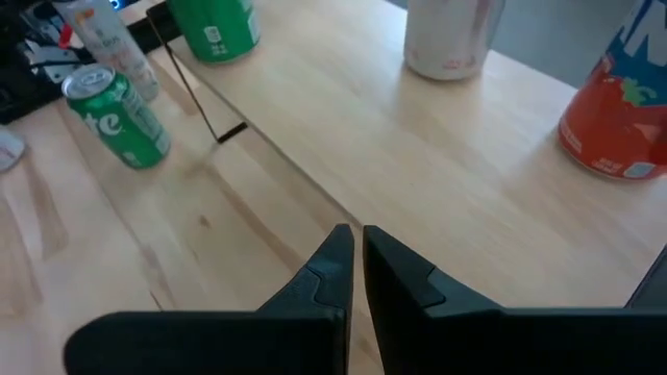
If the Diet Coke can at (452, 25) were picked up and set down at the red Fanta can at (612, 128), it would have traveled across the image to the right.
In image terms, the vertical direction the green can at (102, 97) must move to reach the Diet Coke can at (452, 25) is up.
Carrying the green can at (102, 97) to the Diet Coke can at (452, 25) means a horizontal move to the right in the frame.
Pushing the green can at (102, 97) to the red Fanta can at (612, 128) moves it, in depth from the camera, closer
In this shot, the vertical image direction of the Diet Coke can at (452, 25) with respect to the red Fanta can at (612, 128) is up.
